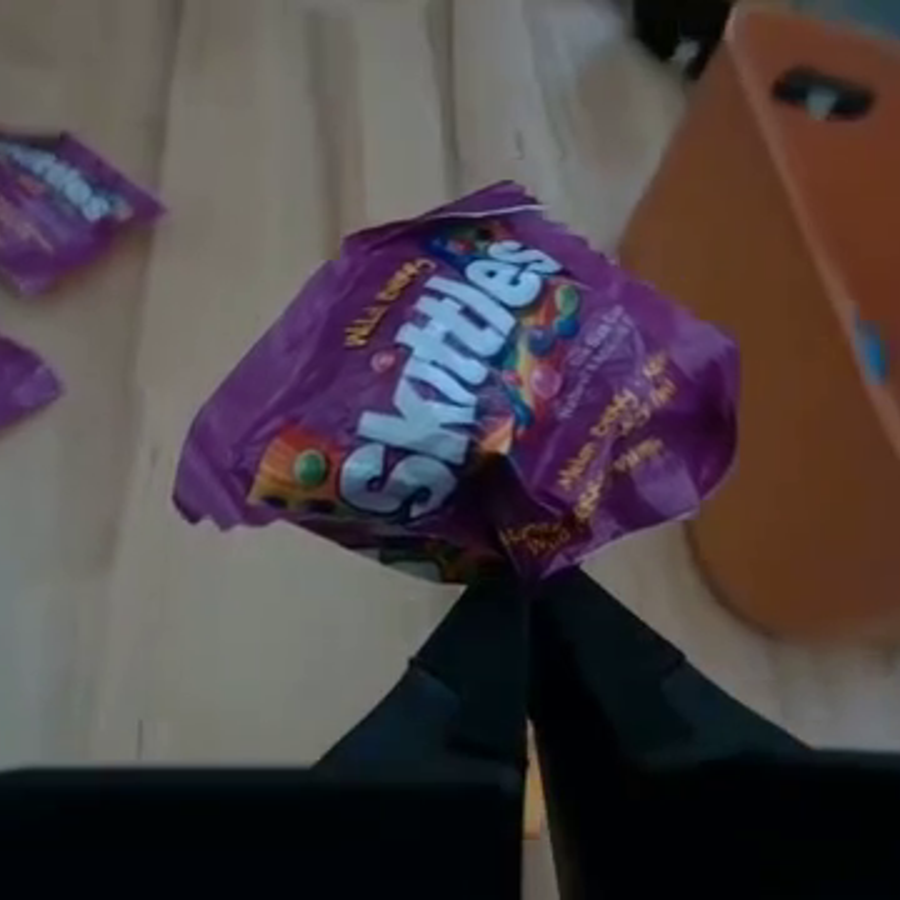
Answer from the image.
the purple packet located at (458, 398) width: 5 centimetres
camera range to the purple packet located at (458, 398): 9 centimetres
